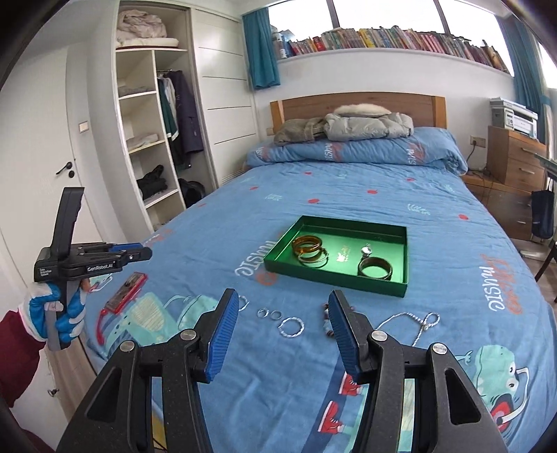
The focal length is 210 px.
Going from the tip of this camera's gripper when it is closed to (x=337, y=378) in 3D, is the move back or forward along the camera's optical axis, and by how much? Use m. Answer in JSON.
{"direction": "forward", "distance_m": 0.118}

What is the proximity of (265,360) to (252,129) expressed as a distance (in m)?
2.098

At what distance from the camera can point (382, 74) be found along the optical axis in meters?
1.247

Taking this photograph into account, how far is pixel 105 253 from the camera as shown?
0.193 meters

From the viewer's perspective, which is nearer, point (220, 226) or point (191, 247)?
point (191, 247)

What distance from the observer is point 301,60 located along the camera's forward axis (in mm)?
1451

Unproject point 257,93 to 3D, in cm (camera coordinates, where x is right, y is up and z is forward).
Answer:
(-26.1, 145.1, 179.8)

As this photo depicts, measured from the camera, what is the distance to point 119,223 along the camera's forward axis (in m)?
1.389

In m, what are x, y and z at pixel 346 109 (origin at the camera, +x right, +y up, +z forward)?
(0.448, 0.909, 1.280)

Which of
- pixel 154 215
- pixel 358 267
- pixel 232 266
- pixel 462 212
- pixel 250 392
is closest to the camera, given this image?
pixel 250 392

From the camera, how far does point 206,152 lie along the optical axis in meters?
1.536

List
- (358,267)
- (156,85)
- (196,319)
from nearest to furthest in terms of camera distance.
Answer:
(196,319) → (358,267) → (156,85)

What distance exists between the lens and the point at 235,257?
0.538 metres

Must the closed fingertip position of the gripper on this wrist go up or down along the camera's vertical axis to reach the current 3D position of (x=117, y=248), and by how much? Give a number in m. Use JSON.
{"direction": "up", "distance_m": 0.021}

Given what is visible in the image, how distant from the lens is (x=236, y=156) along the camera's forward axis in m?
1.800

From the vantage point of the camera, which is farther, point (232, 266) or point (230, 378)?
point (232, 266)

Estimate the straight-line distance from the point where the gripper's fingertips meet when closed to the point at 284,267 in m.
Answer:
0.316

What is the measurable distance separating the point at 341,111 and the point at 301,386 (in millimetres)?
1581

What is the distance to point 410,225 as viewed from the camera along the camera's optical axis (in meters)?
0.558

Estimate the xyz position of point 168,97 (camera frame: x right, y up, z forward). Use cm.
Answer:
(-84.9, 103.6, 115.8)

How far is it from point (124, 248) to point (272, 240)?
1.276 ft

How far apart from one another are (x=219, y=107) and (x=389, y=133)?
1326mm

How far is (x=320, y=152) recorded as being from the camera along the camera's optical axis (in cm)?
133.1

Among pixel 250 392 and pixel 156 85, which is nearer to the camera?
pixel 250 392

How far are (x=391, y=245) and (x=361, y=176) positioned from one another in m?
0.617

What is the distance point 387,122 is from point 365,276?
1218 millimetres

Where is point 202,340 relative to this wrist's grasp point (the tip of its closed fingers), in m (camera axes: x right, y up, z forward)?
(-0.031, -0.001, -0.061)
